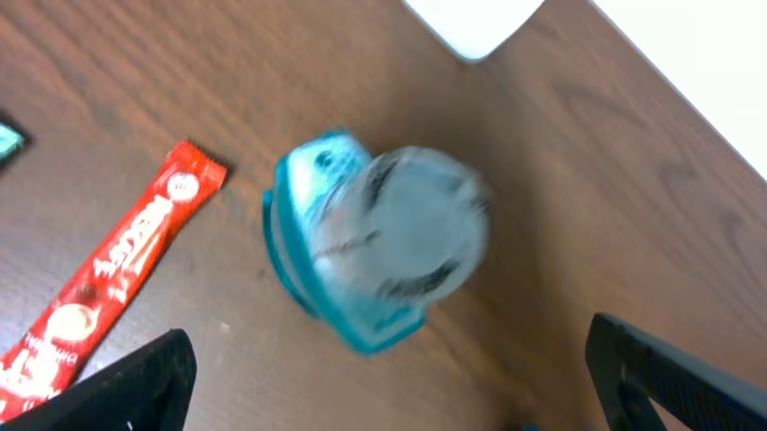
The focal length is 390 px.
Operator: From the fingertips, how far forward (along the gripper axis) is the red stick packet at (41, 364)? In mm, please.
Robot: Close to 63 mm.
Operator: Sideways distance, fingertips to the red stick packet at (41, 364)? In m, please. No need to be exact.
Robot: For the red stick packet at (41, 364): 0.16 m to the left.
